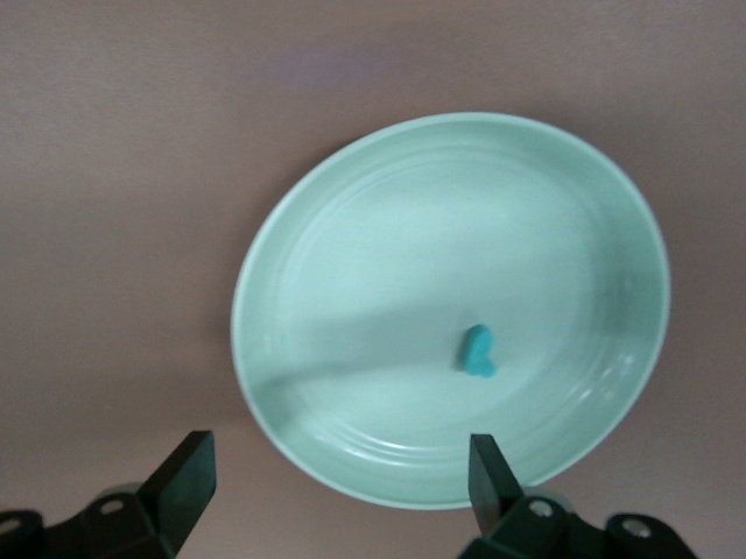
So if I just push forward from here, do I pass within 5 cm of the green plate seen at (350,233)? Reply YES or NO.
NO
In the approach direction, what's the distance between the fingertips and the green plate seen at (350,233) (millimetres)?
49 mm
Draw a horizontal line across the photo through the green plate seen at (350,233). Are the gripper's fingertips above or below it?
below
